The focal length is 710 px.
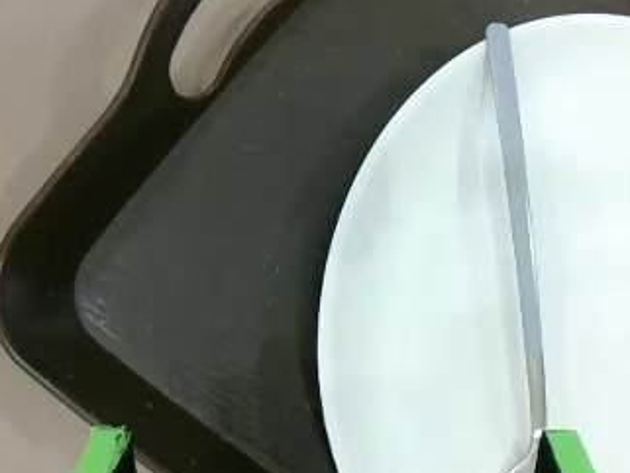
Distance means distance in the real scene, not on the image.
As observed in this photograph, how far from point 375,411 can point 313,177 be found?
85mm

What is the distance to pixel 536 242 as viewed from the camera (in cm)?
24.7

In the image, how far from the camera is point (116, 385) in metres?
0.223

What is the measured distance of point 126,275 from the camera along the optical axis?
23.6 cm

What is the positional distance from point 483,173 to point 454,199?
0.014 metres

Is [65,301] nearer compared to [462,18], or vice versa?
[65,301]

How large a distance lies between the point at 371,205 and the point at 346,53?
66 millimetres

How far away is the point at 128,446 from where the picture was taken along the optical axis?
122 millimetres

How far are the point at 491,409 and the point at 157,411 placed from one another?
0.113 m

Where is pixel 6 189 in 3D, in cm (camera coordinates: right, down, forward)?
(-11.0, -1.7, 23.9)

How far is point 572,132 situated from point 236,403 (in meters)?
0.157

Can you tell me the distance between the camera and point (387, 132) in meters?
0.234

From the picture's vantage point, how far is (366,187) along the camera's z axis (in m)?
0.231

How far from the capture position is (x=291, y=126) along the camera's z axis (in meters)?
0.254

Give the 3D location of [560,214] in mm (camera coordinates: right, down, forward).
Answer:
(89, -8, 250)

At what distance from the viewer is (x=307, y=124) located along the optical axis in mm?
255

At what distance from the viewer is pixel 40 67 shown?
24.6 centimetres

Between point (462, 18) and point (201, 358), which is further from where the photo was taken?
point (462, 18)

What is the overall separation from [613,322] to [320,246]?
0.113 metres

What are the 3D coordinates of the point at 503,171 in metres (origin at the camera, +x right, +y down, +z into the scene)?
(0.065, -0.023, 0.242)

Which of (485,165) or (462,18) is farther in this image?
(462,18)
